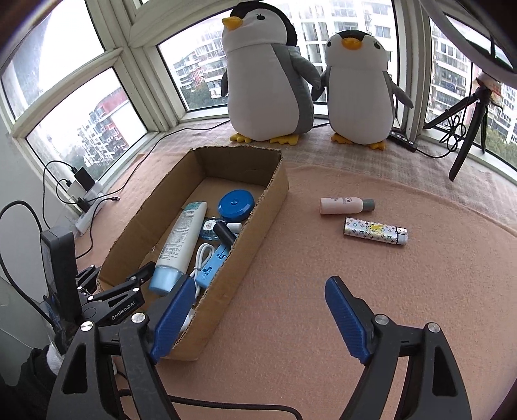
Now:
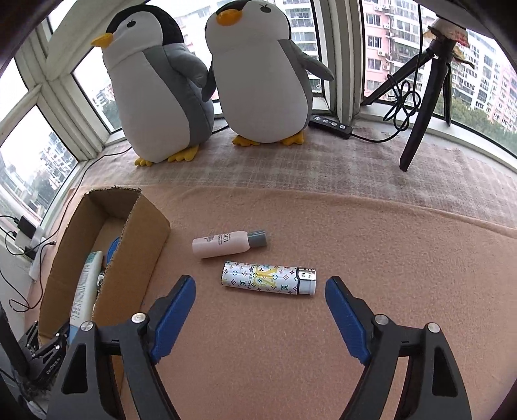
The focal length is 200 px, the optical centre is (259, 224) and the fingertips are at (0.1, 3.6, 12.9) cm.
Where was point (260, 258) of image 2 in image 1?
[368, 219]
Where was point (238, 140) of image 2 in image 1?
[335, 137]
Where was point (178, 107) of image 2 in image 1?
[293, 99]
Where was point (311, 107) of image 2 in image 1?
[392, 123]
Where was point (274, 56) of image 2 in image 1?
[377, 81]
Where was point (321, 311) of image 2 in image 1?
[409, 258]
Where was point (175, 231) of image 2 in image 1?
[293, 194]
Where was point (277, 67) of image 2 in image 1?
[378, 90]
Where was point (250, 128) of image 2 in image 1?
[350, 130]
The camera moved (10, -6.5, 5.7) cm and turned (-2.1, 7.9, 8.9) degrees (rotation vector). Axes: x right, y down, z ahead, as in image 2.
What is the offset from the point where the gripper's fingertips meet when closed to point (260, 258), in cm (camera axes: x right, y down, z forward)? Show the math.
Same point in image 1: (368, 219)
Lens distortion: too large to triangulate
Estimated depth: about 18.4 cm
Right of the camera = (x - centre x) * depth / focal length = (260 - 259) * 18.4 / 200 = 0.1 cm
Down from the camera = (y - centre y) * depth / focal length = (258 - 224) * 18.4 / 200 = 3.1 cm
Offset = (right, down, depth) - fingertips = (0.1, 3.1, 18.4) - (0.1, 3.6, 12.9) = (0.0, -0.5, 5.5) cm
Between the fingers? no
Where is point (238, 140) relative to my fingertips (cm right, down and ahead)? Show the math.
Same point in image 1: (335, 137)
Lens distortion: too large to triangulate
Estimated depth: about 27.9 cm
Right of the camera: about -3.2 cm
Down from the camera: about -12.5 cm
Offset = (right, down, depth) - fingertips = (-3.2, -12.5, 27.9) - (0.1, 3.6, 12.9) = (-3.3, -16.1, 15.0) cm
Between the fingers? no
